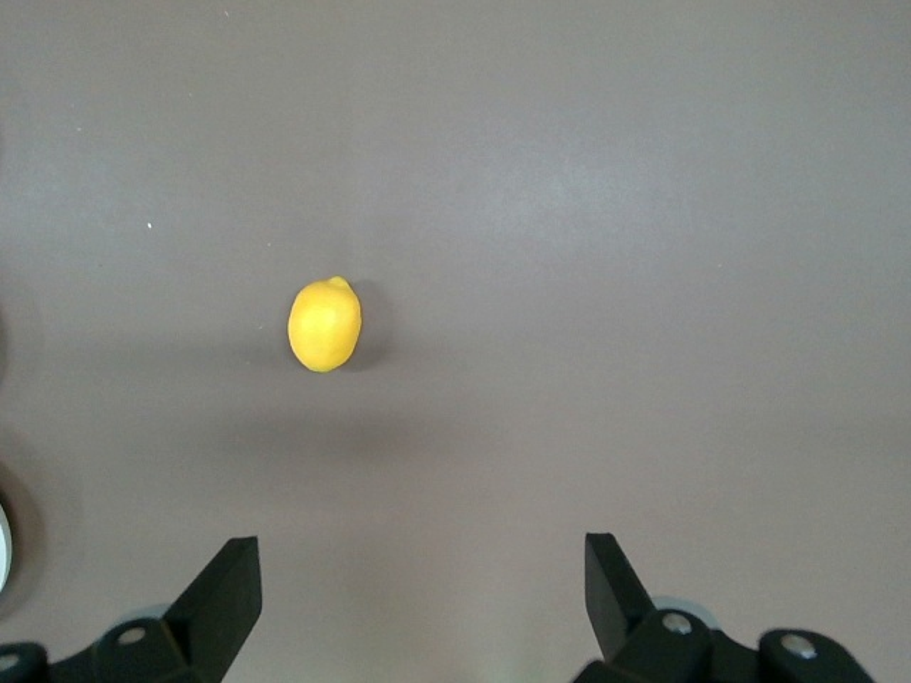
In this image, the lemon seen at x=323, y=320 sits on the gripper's left.
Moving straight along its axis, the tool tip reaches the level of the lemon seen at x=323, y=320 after 33.7cm.
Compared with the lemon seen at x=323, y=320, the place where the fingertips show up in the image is lower.
